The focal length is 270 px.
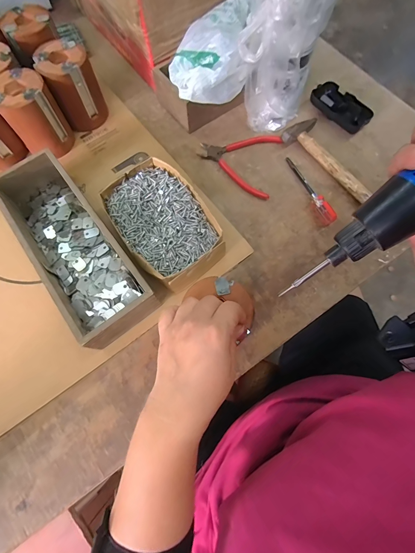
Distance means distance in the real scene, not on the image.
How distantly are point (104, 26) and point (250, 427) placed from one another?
30.25 inches

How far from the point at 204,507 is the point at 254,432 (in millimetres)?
121

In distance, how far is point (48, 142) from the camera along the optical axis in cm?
44.0

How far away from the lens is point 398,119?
48.4 cm

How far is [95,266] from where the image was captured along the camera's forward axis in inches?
14.48

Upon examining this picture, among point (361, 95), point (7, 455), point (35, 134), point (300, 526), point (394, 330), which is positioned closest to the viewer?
point (300, 526)

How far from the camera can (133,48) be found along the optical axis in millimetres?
501

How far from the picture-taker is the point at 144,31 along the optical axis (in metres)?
0.43

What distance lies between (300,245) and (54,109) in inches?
17.08

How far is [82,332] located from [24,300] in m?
0.14

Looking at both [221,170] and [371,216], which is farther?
[221,170]

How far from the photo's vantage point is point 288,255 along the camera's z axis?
16.51 inches

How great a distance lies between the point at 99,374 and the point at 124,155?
0.35m

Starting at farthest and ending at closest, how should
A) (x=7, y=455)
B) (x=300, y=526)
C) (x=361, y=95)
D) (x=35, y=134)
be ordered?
1. (x=361, y=95)
2. (x=35, y=134)
3. (x=7, y=455)
4. (x=300, y=526)

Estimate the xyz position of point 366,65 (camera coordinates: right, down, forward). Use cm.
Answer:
(93.1, -123.5, 160.2)

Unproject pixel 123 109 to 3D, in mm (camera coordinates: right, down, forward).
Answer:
(-154, -305, 502)

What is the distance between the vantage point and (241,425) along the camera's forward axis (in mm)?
369

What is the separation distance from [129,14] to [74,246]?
0.37m

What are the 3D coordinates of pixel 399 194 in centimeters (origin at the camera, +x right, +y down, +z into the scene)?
(11.7, -5.0, 16.7)

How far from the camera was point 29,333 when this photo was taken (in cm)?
37.3

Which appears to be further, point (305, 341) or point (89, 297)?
point (305, 341)

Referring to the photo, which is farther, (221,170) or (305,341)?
(305,341)

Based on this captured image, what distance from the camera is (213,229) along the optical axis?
1.254 feet
